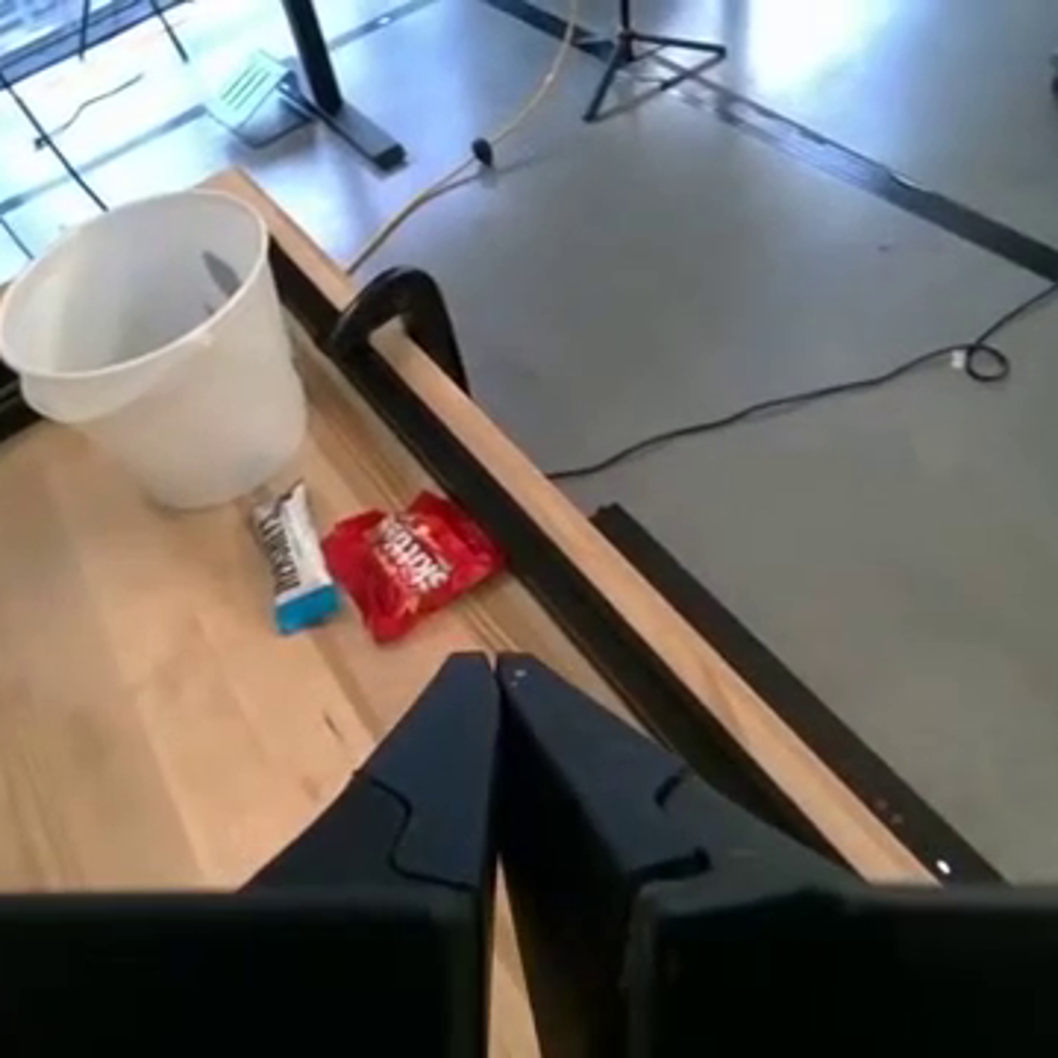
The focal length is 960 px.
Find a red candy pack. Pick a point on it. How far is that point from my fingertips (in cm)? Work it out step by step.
Where the fingertips would meet: pixel (505, 693), depth ≈ 10.9 cm
Red candy pack: pixel (409, 559), depth ≈ 44.9 cm
Forward = object depth − fingertip depth = 44.9 − 10.9 = 34.0 cm
Right of the fingertips ≈ -1.2 cm
Down from the fingertips ≈ -0.5 cm
Distance = √(forward² + right² + down²) = √(34.0² + (-1.2)² + (-0.5)²) = 34.0 cm
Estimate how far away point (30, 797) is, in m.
0.434
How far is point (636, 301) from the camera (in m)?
1.865
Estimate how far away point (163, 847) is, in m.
0.404
